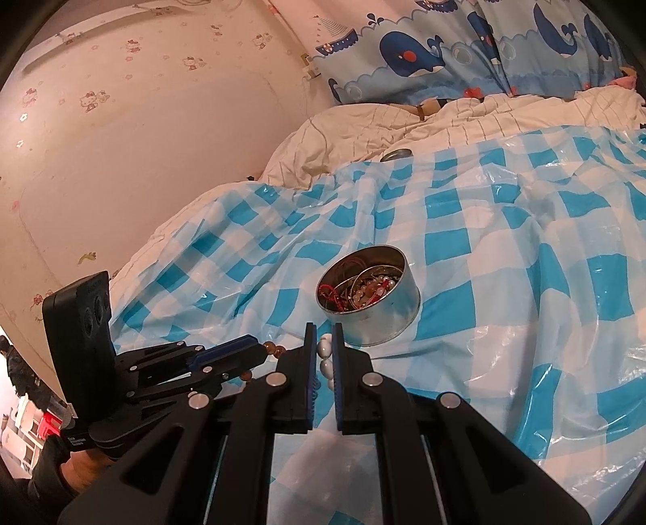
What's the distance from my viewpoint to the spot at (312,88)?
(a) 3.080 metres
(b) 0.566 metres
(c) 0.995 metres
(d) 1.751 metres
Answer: (c)
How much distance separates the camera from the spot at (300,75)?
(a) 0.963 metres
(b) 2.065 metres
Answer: (a)
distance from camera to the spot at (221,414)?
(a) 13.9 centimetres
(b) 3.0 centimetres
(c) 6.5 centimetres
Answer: (c)
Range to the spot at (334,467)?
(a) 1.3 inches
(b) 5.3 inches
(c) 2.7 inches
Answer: (b)
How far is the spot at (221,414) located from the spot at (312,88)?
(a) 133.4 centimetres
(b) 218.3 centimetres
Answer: (a)
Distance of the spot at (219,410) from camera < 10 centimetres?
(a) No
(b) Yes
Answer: (b)
